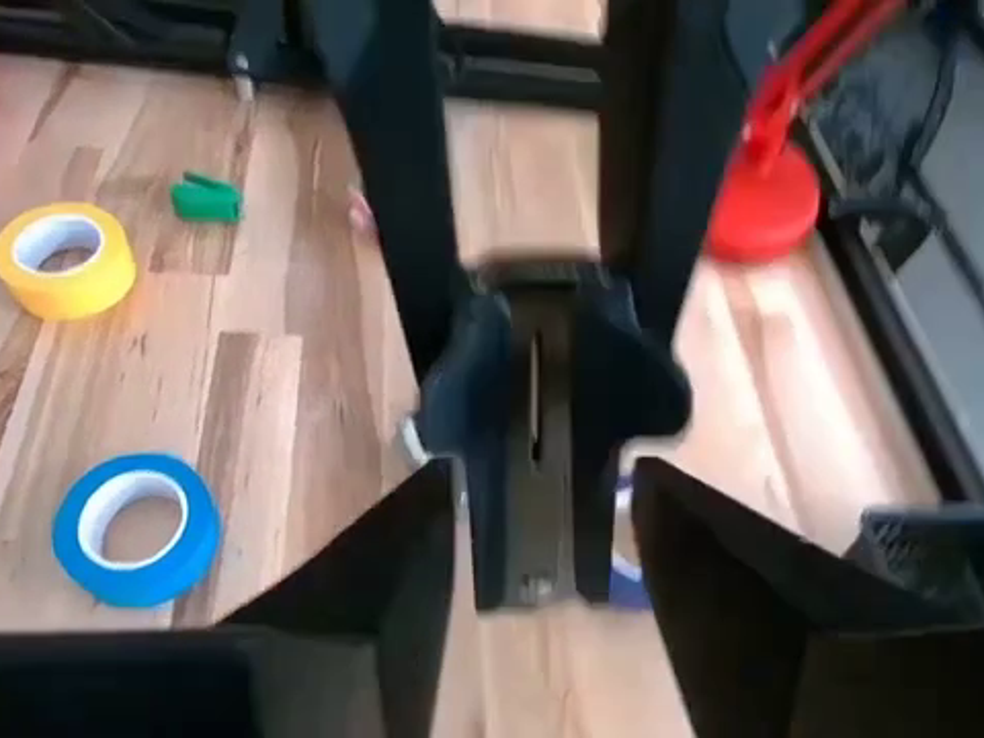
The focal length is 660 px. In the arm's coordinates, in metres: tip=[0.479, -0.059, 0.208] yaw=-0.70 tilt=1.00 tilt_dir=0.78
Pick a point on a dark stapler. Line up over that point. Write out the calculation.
Dark stapler: pixel (536, 476)
Spot straight below the gripper: (556, 480)
Gap right in the picture ≈ -0.006 m
Gap up in the picture ≈ -0.008 m
Picture right, in the arm's axes = (cos(yaw), sin(yaw)) = (cos(-0.70), sin(-0.70)) = (0.765, -0.644)
Picture up, in the arm's axes = (-sin(yaw), cos(yaw)) = (0.644, 0.765)
Move = gap right × picture right + gap up × picture up = -0.006 × (0.765, -0.644) + (-0.008) × (0.644, 0.765) = (-0.010, -0.002) m
New position = tip + move = (0.479, -0.059) + (-0.010, -0.002) = (0.469, -0.061) m
Distance to move = √((-0.010)² + (-0.002)²) = 0.010 m
Already lined up (within 0.02 m)? 0.010 < 0.02, so yes
